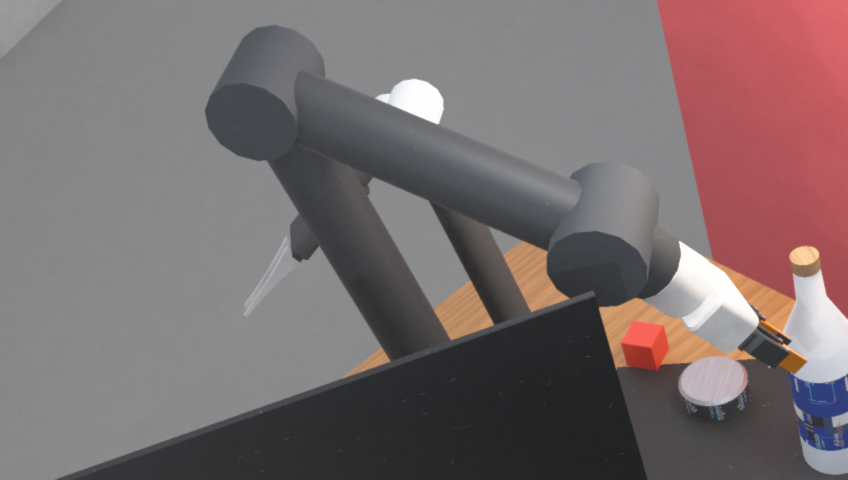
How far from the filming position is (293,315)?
372.0 cm

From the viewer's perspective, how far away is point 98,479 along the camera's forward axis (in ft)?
4.236

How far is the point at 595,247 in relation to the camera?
133.0cm

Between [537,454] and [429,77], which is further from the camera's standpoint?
[429,77]

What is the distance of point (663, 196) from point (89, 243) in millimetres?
1662

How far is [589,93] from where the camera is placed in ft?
13.498

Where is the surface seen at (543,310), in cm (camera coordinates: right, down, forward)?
(10.3, 6.1, 128.1)

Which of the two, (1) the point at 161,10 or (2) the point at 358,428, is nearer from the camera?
(2) the point at 358,428

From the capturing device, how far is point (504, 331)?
4.203ft

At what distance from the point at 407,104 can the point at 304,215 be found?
6.26 inches

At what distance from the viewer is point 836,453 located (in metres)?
1.675

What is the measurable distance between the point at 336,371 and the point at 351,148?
6.999 ft

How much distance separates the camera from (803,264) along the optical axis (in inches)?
60.48

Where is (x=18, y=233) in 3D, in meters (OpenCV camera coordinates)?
(-1.205, -0.019, 4.399)

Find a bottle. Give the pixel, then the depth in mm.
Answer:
[822,368], 1594 mm

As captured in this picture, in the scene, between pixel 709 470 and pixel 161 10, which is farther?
pixel 161 10

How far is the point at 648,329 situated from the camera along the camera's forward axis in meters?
1.907

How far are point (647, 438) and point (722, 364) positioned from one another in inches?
5.16
